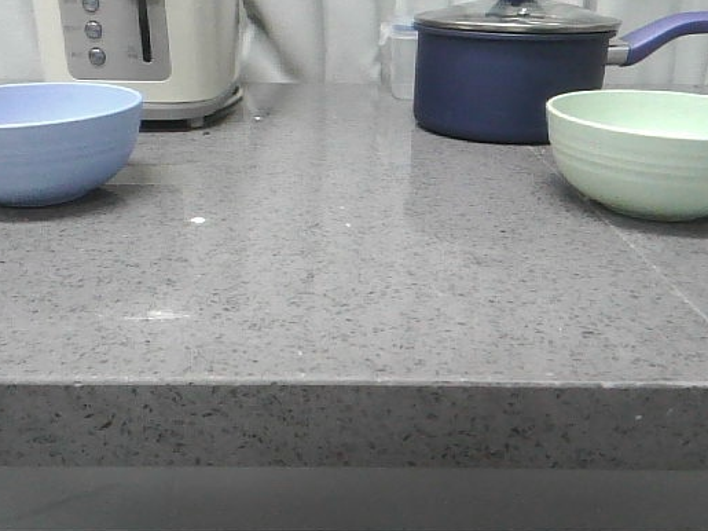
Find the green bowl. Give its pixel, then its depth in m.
(666, 156), 0.341 m
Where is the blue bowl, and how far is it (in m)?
(4, 143), 0.356 m
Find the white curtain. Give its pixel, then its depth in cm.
(310, 11), 83.8 cm
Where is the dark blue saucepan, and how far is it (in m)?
(492, 72), 0.525 m
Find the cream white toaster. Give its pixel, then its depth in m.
(160, 21), 0.544 m
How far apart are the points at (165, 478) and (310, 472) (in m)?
0.061
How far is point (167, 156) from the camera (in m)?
0.585
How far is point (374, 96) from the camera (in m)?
0.850
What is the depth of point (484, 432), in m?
0.252
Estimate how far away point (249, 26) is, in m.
0.885
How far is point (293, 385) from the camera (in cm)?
24.5
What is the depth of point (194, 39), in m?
0.561
